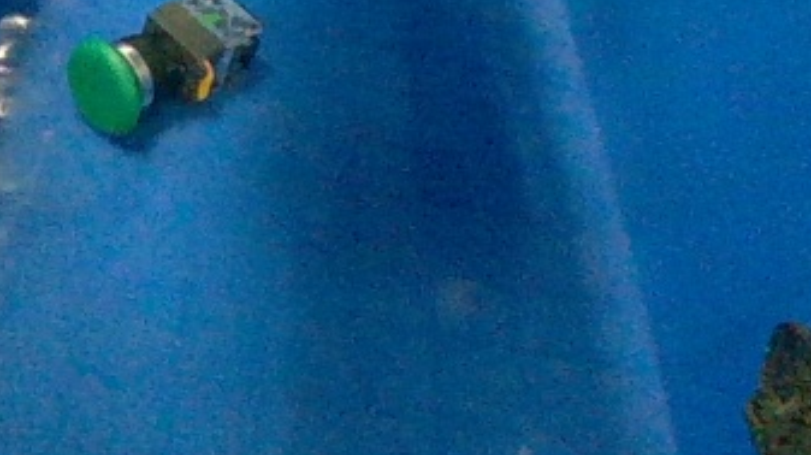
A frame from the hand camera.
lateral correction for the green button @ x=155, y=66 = Left.
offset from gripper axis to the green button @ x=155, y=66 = 2.2 inches to the left, 3.8 inches down.
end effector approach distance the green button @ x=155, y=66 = 10.2 inches.
